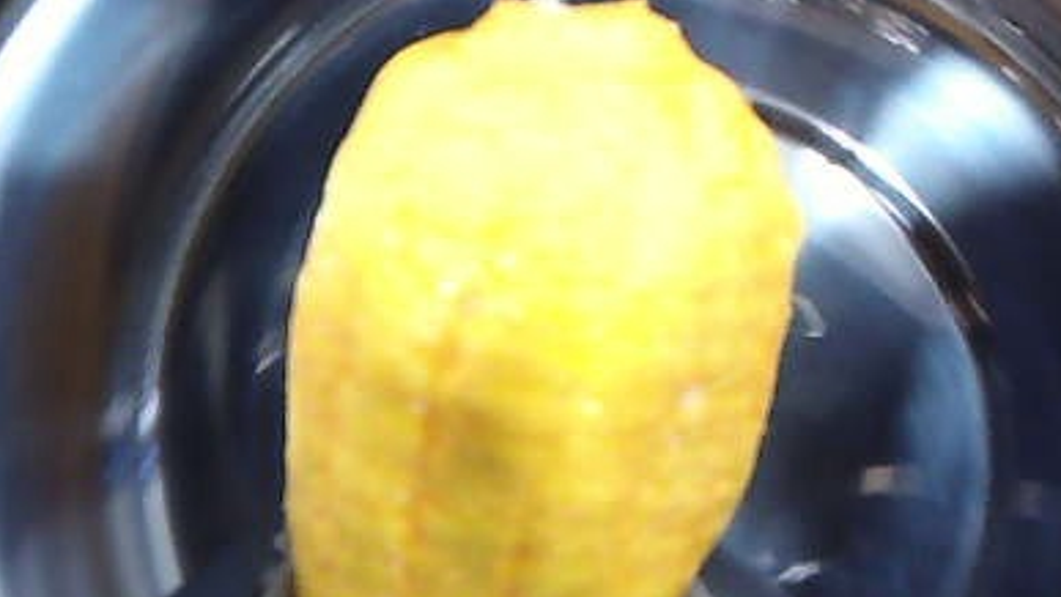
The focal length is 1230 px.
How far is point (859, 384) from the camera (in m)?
0.238
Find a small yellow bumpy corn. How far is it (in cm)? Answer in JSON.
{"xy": [527, 442], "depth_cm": 9.1}
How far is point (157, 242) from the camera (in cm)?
22.0
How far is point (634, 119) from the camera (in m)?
0.094
